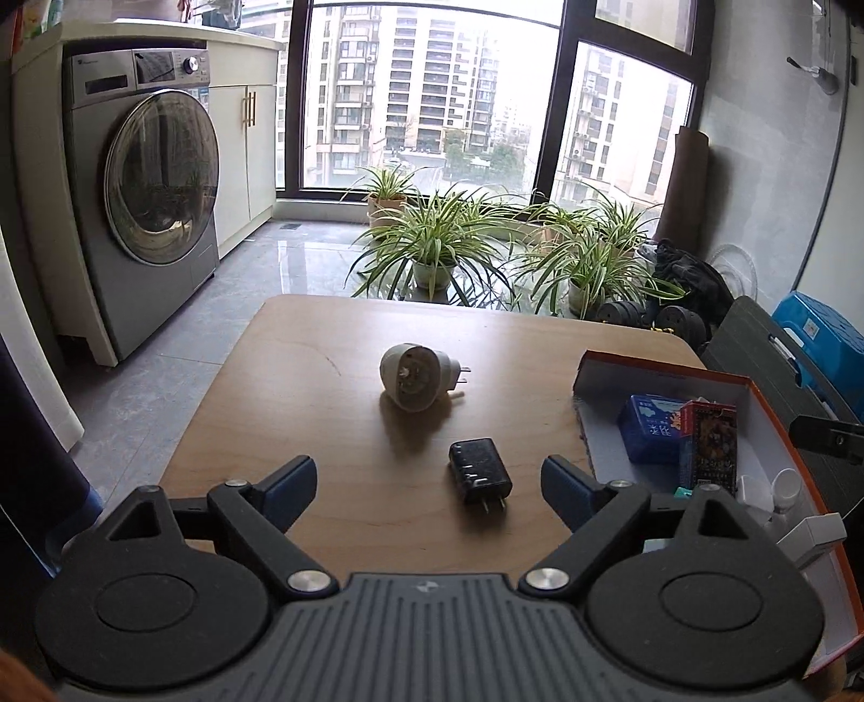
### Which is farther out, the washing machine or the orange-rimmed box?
the washing machine

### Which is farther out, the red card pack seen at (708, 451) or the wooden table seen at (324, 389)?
the wooden table

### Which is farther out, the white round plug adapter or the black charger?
the white round plug adapter

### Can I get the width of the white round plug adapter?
5.8 cm

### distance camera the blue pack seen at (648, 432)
29.4 cm

